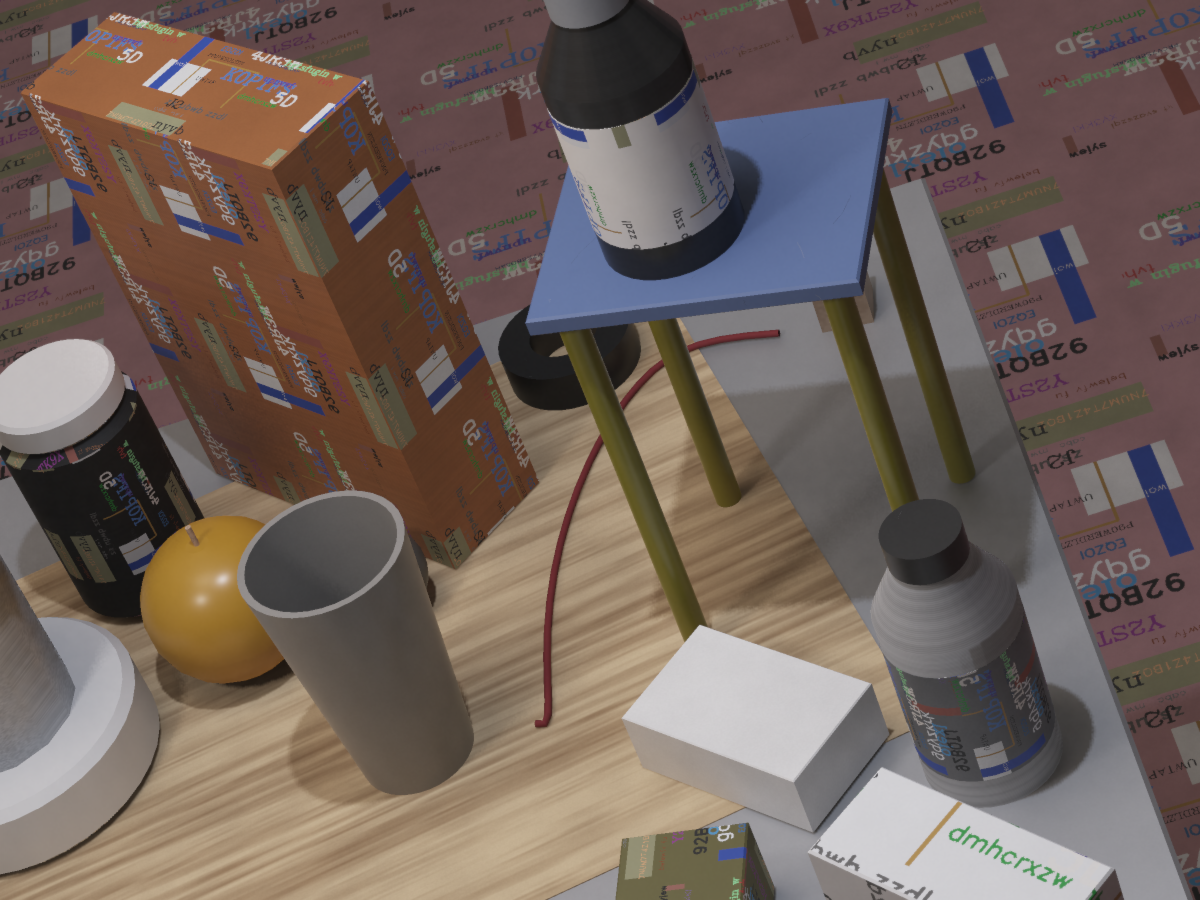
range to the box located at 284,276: 4.2 feet
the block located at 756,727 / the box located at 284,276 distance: 0.9 feet
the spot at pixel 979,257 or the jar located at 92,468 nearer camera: the jar located at 92,468
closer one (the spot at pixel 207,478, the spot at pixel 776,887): the spot at pixel 776,887
